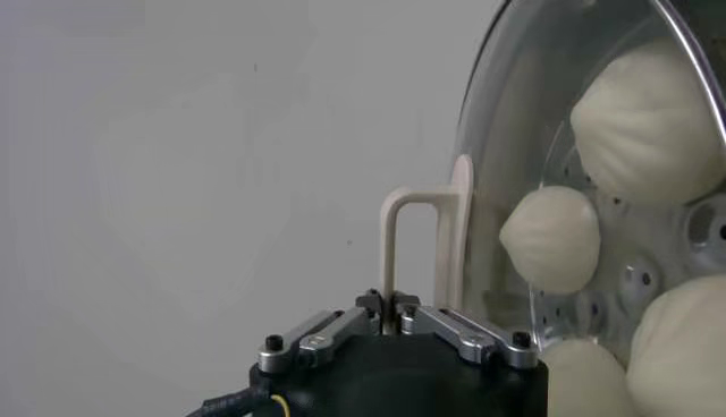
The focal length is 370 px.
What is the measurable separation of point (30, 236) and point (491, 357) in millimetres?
686

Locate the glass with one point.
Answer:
(511, 125)

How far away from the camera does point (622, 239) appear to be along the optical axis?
0.731ft

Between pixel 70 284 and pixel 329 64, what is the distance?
51.1 cm

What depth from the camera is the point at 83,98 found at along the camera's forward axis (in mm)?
511

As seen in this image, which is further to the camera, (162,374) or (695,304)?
(162,374)

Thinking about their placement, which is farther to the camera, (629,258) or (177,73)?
(177,73)

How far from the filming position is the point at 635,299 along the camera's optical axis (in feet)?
0.693

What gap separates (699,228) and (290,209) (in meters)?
0.438

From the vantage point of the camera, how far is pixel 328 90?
49.4 cm

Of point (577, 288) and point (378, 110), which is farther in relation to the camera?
point (378, 110)

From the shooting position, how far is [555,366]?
9.13 inches

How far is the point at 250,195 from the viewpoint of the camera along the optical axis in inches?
20.54

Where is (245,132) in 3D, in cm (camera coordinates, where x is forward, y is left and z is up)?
(50.6, 16.5, 10.9)

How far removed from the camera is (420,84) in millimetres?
492

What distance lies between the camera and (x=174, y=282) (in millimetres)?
552

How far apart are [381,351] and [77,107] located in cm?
58.0

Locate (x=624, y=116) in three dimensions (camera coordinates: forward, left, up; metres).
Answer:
(0.162, -0.114, 0.042)
